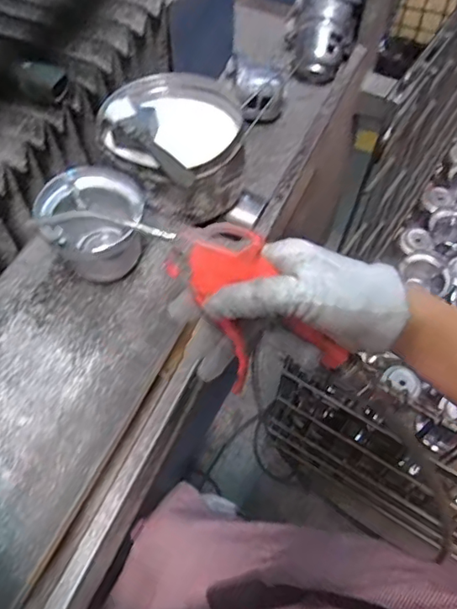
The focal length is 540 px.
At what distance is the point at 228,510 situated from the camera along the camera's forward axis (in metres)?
1.025

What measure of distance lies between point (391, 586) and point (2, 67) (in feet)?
2.030

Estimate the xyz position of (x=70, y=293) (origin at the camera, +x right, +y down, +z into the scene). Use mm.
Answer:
(-152, -10, 527)

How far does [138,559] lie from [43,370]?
0.982 feet

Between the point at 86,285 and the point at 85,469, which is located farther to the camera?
the point at 86,285

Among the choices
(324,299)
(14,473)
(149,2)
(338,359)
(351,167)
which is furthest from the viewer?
(351,167)

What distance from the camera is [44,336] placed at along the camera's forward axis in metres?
0.505

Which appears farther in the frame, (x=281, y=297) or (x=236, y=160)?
(x=236, y=160)

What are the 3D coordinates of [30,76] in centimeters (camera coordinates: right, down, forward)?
(-18.3, -21.1, 51.8)

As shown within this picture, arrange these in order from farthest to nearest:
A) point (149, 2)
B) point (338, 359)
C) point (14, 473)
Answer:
1. point (149, 2)
2. point (14, 473)
3. point (338, 359)

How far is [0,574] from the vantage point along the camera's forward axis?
0.406 meters

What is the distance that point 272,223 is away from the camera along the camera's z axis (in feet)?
2.137

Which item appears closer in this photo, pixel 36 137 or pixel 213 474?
pixel 36 137

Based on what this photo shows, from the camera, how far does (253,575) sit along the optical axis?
53.4cm

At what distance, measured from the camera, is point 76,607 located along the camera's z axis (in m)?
0.473

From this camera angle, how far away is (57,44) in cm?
59.1

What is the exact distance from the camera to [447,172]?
1.011 m

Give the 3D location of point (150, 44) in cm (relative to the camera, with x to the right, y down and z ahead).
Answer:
(-8.8, -29.5, 63.1)

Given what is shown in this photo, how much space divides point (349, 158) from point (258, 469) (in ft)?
2.136

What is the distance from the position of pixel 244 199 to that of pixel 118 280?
0.203 m

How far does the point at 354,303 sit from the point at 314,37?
622 millimetres

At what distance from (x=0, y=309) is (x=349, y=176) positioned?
2.577 feet

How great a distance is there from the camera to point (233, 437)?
1.130 metres
